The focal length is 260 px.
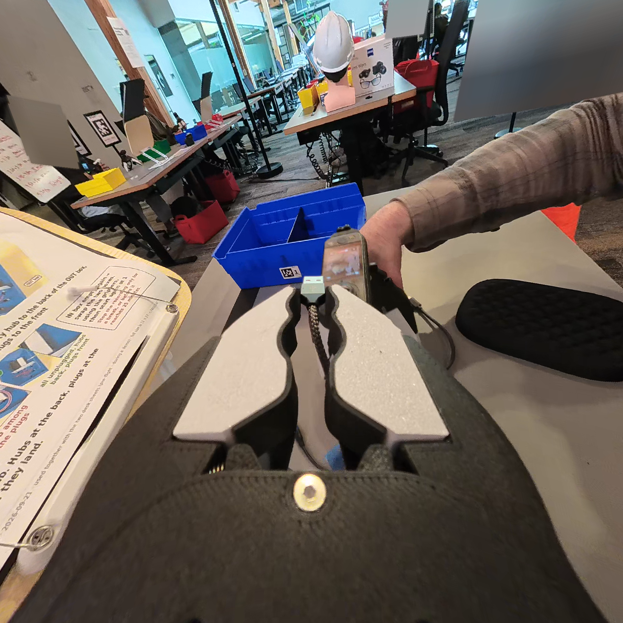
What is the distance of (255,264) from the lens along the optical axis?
51.9 centimetres

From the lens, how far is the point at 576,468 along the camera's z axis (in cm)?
24.3

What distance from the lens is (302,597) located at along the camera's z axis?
0.124 ft

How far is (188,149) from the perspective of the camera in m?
2.411

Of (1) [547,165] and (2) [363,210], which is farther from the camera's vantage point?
(2) [363,210]

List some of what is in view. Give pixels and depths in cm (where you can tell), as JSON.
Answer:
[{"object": "board", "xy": [67, 337], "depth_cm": 23.3}, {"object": "grey braided cable", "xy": [317, 334]}, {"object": "blue divided bin", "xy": [269, 266], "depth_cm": 52.0}]

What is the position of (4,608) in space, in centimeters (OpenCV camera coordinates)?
(-16.8, 16.2, 14.3)

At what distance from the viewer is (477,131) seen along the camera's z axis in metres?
2.775

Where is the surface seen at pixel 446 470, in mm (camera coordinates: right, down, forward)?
(29, 34, 56)

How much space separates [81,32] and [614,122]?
7.647m

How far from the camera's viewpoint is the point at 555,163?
290 mm

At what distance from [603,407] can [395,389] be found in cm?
34.7

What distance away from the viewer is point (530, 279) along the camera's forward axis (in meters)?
0.400

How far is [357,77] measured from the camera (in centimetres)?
159.7

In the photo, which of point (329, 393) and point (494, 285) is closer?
point (329, 393)

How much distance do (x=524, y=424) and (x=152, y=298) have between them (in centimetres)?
41.8

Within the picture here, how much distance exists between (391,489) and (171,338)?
0.292m

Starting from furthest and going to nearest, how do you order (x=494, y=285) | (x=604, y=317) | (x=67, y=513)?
(x=494, y=285)
(x=604, y=317)
(x=67, y=513)
